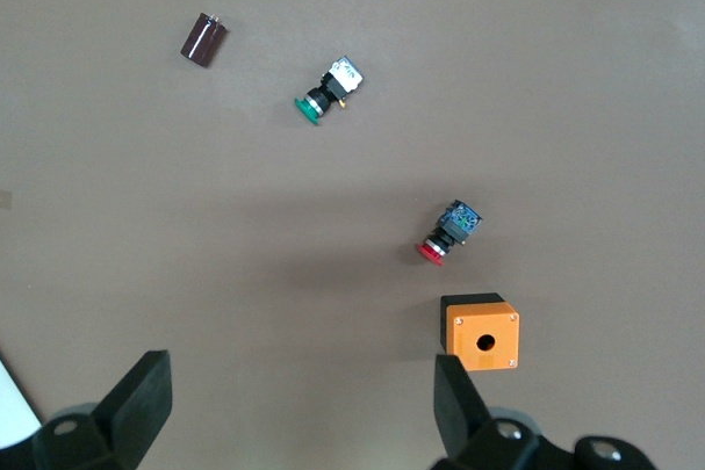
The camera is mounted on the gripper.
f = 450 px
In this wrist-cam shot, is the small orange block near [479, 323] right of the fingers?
Yes
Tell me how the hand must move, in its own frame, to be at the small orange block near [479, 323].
18.0 centimetres to the right, 12.4 centimetres down and 34.4 centimetres forward
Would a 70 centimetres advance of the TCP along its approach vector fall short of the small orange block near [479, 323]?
No
